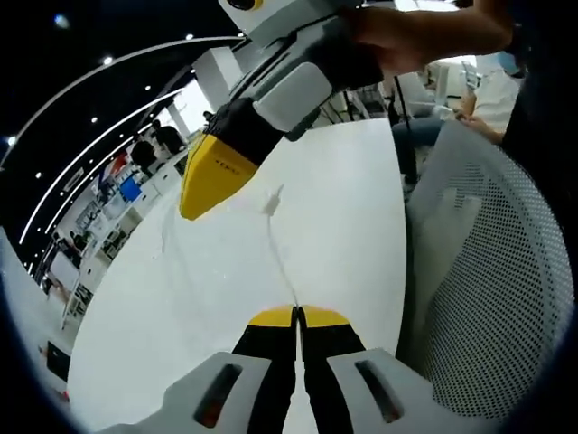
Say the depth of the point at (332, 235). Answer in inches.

11.9 inches

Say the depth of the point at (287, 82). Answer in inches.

2.5 inches

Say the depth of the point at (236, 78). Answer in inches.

135.8 inches

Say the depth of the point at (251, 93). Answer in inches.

2.8 inches

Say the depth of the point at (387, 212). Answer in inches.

11.5 inches

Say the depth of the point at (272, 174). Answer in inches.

21.8 inches

